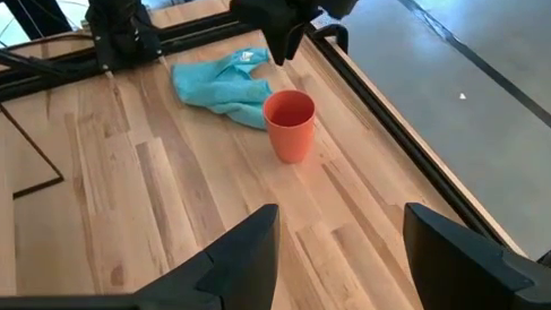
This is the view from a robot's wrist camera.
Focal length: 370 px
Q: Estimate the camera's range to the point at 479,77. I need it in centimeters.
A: About 196.2 cm.
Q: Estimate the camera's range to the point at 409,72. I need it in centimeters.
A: About 202.5 cm.
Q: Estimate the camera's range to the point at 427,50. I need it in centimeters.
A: About 213.5 cm.
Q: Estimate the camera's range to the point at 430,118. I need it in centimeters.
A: About 179.9 cm.
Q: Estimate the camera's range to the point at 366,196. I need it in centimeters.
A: About 56.3 cm.
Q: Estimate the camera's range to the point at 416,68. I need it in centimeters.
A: About 204.0 cm.
